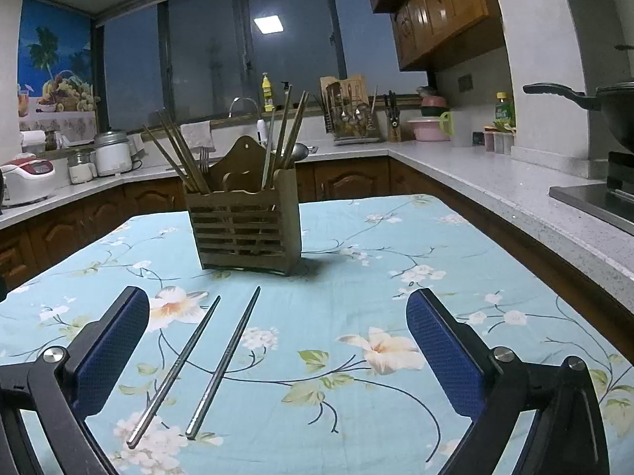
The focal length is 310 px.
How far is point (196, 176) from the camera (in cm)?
41.9
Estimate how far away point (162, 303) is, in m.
0.351
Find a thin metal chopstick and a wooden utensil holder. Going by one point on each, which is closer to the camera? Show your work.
Thin metal chopstick: pixel (170, 376), depth ≈ 22.2 cm
Wooden utensil holder: pixel (243, 230), depth ≈ 40.9 cm
Compare the depths: 22.2 < 40.9
Answer: thin metal chopstick
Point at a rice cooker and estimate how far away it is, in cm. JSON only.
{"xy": [112, 153], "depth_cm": 183.3}
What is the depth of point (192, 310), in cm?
33.1
